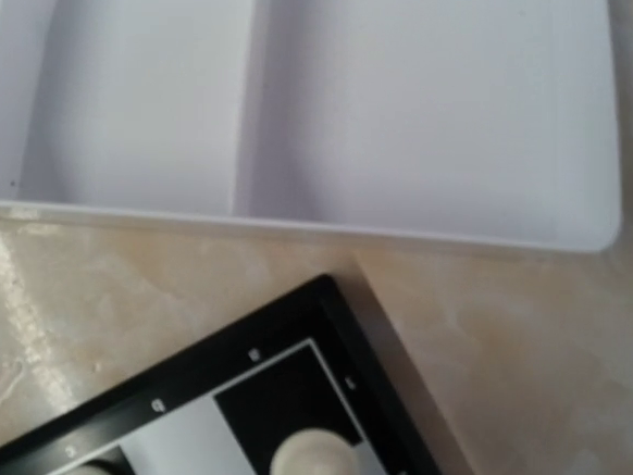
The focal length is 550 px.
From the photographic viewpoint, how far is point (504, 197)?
6.82 inches

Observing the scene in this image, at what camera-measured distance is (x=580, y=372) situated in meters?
0.168

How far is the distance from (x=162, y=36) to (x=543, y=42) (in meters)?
0.132

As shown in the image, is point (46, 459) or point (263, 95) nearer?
point (46, 459)

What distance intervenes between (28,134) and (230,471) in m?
0.129

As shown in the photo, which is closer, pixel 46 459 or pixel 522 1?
pixel 46 459

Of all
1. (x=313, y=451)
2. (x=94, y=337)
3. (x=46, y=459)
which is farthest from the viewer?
(x=94, y=337)

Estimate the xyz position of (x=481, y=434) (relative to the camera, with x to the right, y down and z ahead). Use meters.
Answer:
(0.052, 0.062, 0.166)

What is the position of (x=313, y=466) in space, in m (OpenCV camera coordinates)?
(0.000, 0.044, 0.102)

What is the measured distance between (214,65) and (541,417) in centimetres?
15.7

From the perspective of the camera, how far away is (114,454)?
0.150 metres

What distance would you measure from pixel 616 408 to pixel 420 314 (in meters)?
0.075

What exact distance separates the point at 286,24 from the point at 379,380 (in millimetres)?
119

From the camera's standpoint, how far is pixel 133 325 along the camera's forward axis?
17.1 cm

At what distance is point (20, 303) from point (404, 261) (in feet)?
0.421

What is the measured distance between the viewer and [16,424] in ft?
0.549

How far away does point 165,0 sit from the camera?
18.2cm

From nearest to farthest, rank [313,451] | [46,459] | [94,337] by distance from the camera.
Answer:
[313,451], [46,459], [94,337]

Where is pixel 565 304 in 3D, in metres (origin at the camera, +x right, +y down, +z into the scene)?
(0.081, 0.022, 0.171)

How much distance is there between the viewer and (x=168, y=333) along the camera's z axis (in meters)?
0.171

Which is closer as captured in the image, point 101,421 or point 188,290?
point 101,421

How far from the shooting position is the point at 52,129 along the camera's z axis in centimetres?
17.6

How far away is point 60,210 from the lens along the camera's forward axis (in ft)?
0.493
